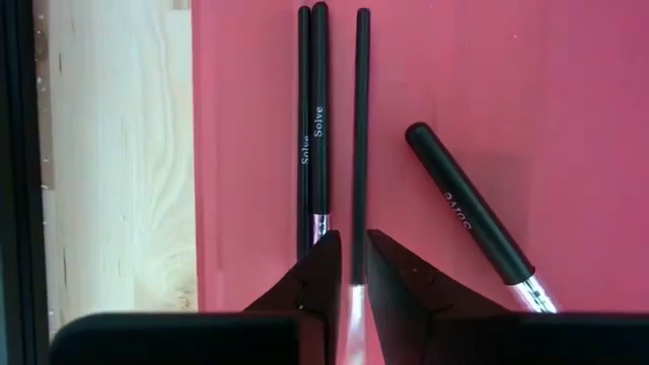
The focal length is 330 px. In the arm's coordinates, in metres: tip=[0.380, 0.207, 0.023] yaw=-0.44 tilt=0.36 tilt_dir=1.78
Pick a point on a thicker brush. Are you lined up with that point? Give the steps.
Thicker brush: pixel (469, 215)
Going straight down, the gripper lands at: (365, 227)
Gap right in the picture ~ 0.039 m
Gap up in the picture ~ 0.007 m
Picture right, in the arm's axes = (cos(yaw), sin(yaw)) = (cos(-0.44), sin(-0.44)) = (0.905, -0.426)
Picture up, in the arm's axes = (-sin(yaw), cos(yaw)) = (0.426, 0.905)
Move = gap right * picture right + gap up * picture up = 0.039 * (0.905, -0.426) + 0.007 * (0.426, 0.905) = (0.038, -0.010) m
New position = tip + move = (0.380, 0.207) + (0.038, -0.010) = (0.418, 0.197) m
Length of the move = sqrt(0.038**2 + (-0.010)**2) = 0.039 m
Lined up (within 0.02 m)? 0.039 >= 0.02, so no
